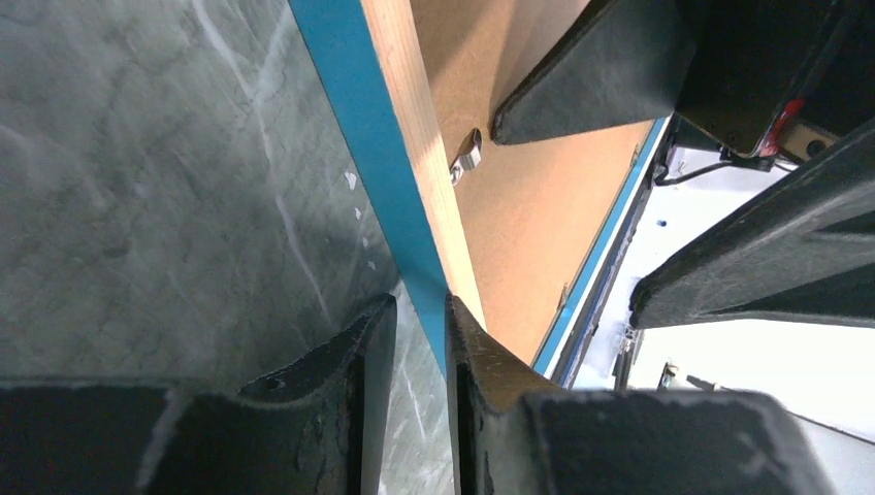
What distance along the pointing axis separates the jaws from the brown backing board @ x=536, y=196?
0.079m

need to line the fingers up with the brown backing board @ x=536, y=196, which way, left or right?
right

